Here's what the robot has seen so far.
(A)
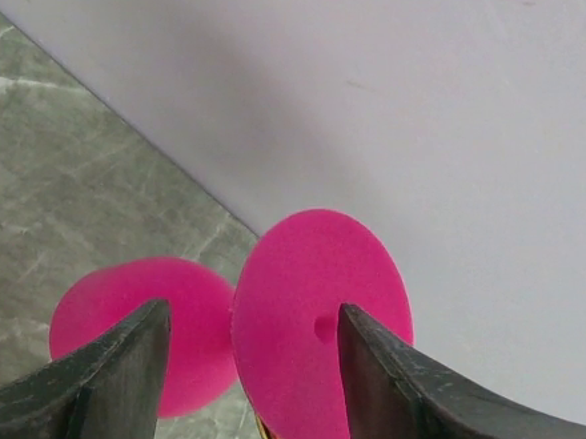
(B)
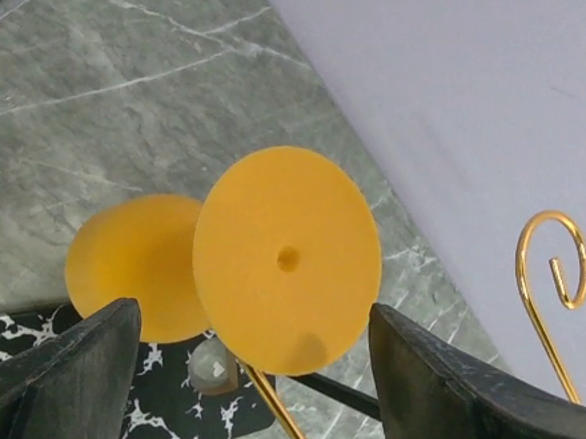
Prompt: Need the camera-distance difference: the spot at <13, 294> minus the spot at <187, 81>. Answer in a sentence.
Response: I'd say -80 mm.

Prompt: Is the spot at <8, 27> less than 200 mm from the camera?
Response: No

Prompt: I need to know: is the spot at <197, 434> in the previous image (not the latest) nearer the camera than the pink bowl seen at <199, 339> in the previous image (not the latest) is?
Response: No

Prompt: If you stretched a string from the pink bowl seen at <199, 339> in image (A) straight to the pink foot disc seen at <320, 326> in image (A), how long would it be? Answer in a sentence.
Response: That's roughly 65 mm.

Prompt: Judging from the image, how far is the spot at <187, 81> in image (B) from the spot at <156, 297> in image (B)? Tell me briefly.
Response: About 271 mm apart.

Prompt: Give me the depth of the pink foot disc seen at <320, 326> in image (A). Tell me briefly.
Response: 159 mm, roughly.

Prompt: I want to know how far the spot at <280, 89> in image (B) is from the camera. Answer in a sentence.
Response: I'd estimate 501 mm.

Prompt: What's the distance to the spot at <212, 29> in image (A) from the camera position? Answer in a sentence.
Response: It's 301 mm away.

